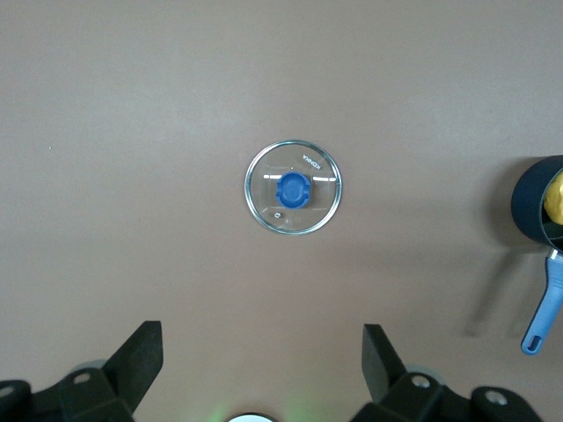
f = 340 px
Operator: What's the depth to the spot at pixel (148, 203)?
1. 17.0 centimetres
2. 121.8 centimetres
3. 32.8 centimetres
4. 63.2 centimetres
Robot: 4.
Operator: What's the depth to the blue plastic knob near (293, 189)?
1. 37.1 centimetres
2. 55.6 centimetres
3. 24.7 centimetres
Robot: 2.
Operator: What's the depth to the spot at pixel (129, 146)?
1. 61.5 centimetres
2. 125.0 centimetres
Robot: 1.
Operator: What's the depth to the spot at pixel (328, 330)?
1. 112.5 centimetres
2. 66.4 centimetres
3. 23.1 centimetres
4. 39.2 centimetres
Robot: 2.
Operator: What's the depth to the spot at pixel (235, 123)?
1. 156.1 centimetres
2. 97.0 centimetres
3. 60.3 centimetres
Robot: 3.
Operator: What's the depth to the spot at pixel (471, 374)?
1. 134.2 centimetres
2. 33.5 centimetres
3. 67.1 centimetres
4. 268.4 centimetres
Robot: 3.
